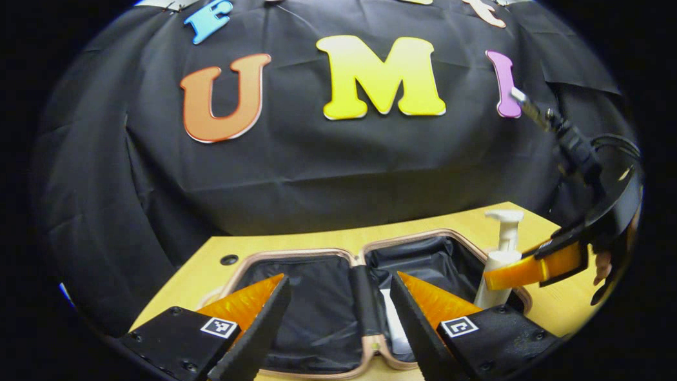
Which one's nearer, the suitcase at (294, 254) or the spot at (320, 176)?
The suitcase at (294, 254)
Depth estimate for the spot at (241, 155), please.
47.7 centimetres
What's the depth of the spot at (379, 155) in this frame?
48.6 centimetres
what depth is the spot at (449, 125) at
46.6 centimetres
